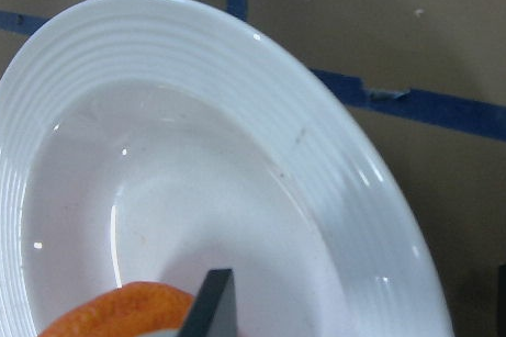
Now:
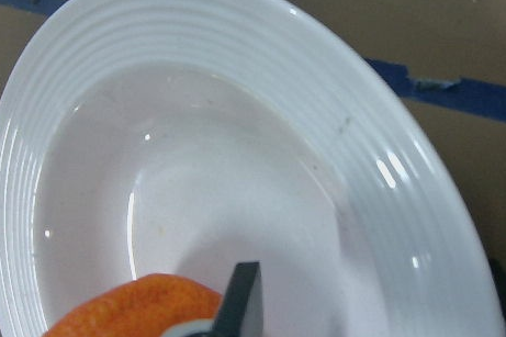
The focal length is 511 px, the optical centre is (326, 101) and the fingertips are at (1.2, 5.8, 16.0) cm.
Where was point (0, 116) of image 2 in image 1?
out of view
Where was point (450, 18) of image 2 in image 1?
[398, 32]
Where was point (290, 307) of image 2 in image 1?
[266, 310]
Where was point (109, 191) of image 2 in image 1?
[92, 204]
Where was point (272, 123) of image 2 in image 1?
[239, 135]
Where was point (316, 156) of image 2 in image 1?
[278, 165]
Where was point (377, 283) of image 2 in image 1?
[339, 284]
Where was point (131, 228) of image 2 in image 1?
[114, 239]
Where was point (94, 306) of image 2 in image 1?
[77, 315]
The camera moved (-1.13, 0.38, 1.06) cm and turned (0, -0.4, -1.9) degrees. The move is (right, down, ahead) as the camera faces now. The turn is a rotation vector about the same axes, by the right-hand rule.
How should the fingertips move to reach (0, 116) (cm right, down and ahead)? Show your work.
In image 1: out of view, so can't triangulate
Depth ≈ 20.6 cm
Right of the camera = (x - centre x) · depth / focal length = (0 - 326) · 20.6 / 511 = -13.1 cm
Down from the camera = (y - centre y) · depth / focal length = (116 - 101) · 20.6 / 511 = 0.6 cm
From the fingertips = (right, down, depth) - fingertips = (-13.1, 0.6, 20.6) - (1.2, 5.8, 16.0) = (-14.3, -5.2, 4.6) cm
If I closed now, would that point be between the fingertips? no
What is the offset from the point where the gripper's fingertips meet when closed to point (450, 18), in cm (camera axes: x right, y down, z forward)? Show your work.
In image 1: (398, 32)
Lens distortion: small
With the camera's turn undone = (398, 32) rotated by (0, 0.4, 1.9) degrees = (404, 34)
Disparity in x = 404 - 450 = -46 px
Pixels from centre = 404 - 326 = 78 px
Depth = (focal length · move right - pixels from centre · move ahead) / disparity = (511 · (-1.13) - 78 · 1.06) / (-46) = (-577.43 - 82.68) / (-46) = -660.11 / (-46) = 14.4 cm
Right of the camera = (x - centre x) · depth / focal length = (450 - 326) · 14.4 / 511 = 3.5 cm
Down from the camera = (y - centre y) · depth / focal length = (18 - 101) · 14.4 / 511 = -2.3 cm
From the fingertips = (right, down, depth) - fingertips = (3.5, -2.3, 14.4) - (1.2, 5.8, 16.0) = (2.3, -8.1, -1.6) cm
If I closed now, would that point be between the fingertips? no
